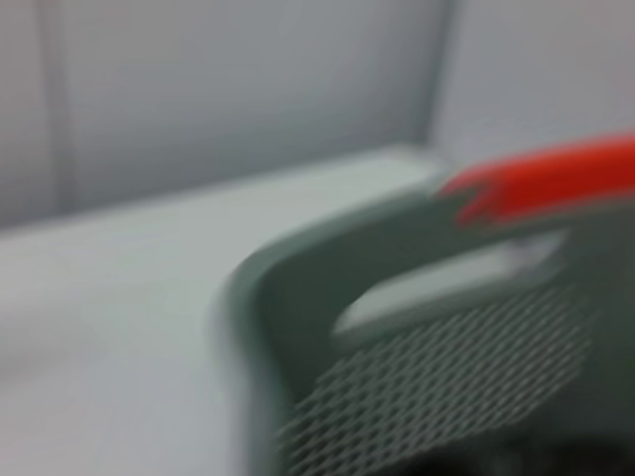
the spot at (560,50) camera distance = 59 cm
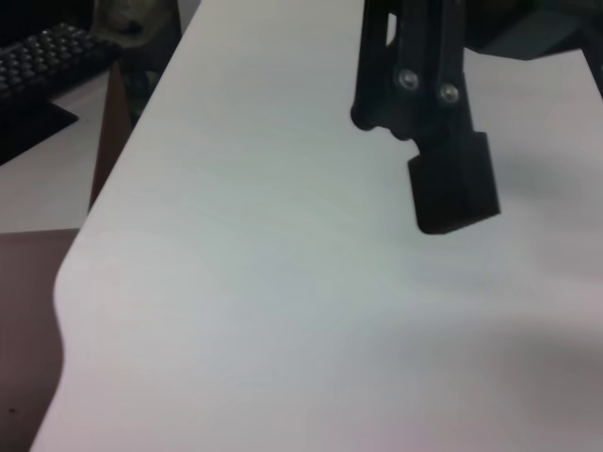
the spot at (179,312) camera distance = 25 cm
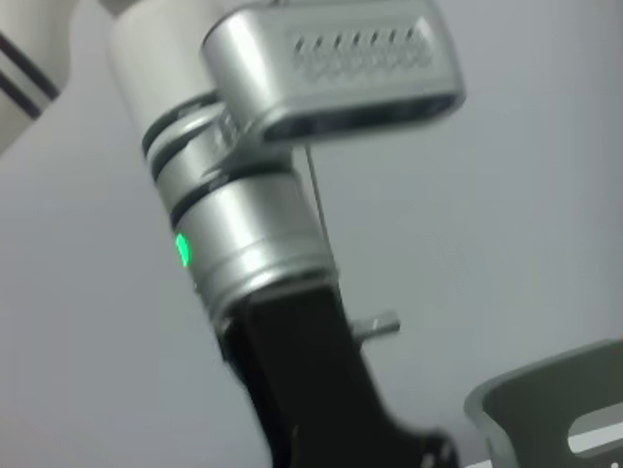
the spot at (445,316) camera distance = 88 cm
